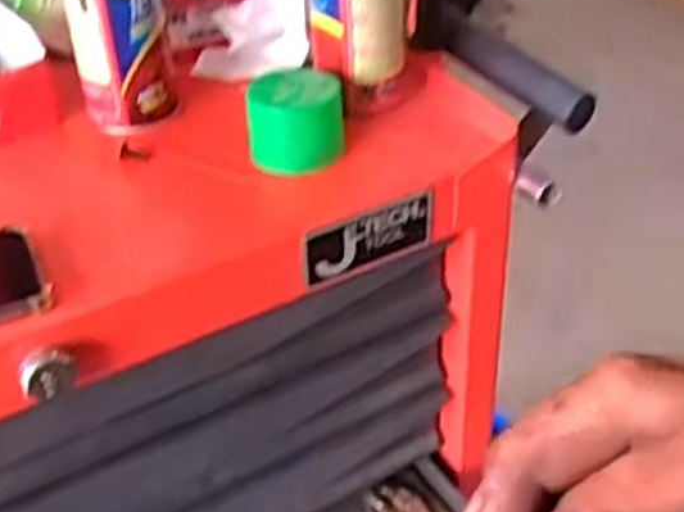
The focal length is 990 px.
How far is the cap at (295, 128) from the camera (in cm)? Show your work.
Edge pixels: (297, 67), (297, 176)
Real span ≈ 7.5 cm
Span in the image = 176 - 67 = 109 px
Depth = focal length × real span / span in the image = 990 × 7.5 / 109 = 68.1 cm
